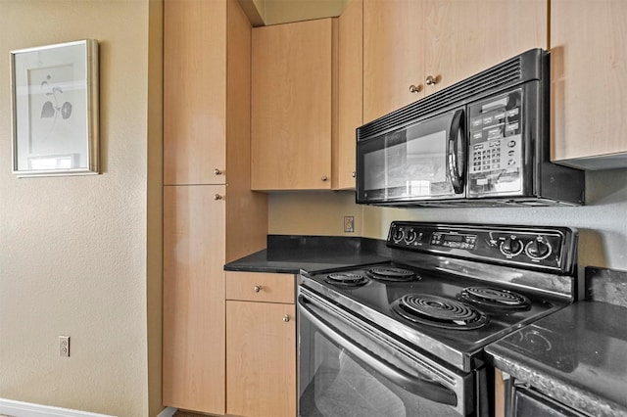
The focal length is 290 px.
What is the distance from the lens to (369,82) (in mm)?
1359

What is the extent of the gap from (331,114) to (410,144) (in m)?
0.70

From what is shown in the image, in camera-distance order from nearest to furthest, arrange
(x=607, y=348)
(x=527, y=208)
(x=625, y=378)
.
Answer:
1. (x=625, y=378)
2. (x=607, y=348)
3. (x=527, y=208)

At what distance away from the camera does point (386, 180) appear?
1210 mm

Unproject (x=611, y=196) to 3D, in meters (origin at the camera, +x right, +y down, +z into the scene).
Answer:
(0.90, -0.04, 0.86)

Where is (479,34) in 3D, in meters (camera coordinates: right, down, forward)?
(0.52, -0.54, 0.90)

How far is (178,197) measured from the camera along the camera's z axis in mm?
1533

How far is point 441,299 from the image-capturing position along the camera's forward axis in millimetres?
884

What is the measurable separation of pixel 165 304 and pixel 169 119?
1000mm

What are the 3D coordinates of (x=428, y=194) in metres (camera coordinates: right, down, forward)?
(0.41, -0.05, 1.02)

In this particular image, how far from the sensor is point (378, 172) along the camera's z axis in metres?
1.25

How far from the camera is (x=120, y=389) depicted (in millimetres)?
1509

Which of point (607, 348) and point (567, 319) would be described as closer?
point (607, 348)

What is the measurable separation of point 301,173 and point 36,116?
4.93 feet

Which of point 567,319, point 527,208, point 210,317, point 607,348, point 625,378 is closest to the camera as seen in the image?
point 625,378

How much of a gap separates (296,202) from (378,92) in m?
0.96

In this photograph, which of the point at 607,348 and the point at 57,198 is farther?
the point at 57,198

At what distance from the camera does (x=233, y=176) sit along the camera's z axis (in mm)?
1567

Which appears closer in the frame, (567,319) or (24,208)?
(567,319)

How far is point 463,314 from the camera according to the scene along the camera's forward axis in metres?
0.74

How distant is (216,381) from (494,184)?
1.54 m

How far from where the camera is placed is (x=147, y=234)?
1455 millimetres

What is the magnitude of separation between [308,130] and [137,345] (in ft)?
4.84
